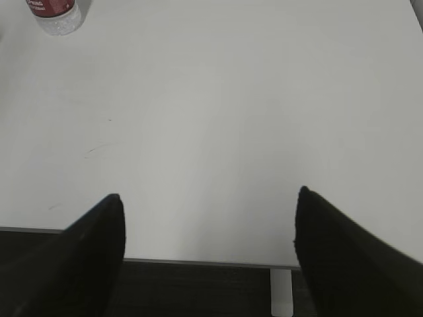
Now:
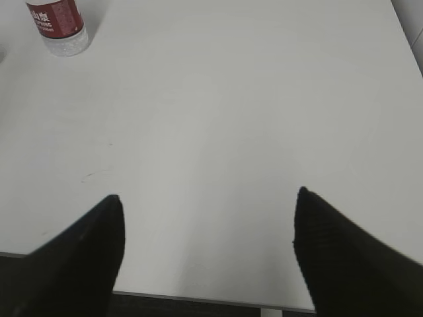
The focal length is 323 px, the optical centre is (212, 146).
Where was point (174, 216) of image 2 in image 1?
[179, 187]
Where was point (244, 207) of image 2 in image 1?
[248, 173]
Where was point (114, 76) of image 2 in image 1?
[110, 52]
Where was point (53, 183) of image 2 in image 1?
[58, 162]
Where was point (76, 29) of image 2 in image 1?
[68, 6]
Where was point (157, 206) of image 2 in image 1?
[162, 178]
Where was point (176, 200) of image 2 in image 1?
[180, 171]
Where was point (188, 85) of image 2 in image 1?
[185, 56]
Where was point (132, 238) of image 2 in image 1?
[139, 210]
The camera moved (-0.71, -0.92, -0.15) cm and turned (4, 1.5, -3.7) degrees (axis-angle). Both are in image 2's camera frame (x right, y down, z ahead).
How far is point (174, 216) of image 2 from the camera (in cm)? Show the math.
Match in image 1: (179, 187)
Lens distortion: small
Without the rotation = (179, 187) rotated by (-4, -1.5, 3.7) degrees = (167, 208)
Shift in y = 208 - 216 = -8 px, too small to triangulate
Depth by eye: about 33.4 cm
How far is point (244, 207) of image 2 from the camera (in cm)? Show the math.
Match in image 1: (248, 173)
Lens distortion: small
Without the rotation = (248, 173) rotated by (-4, -1.5, 3.7) degrees = (237, 198)
Shift in y = 198 - 207 = -9 px, too small to triangulate
Depth by eye: about 34.4 cm
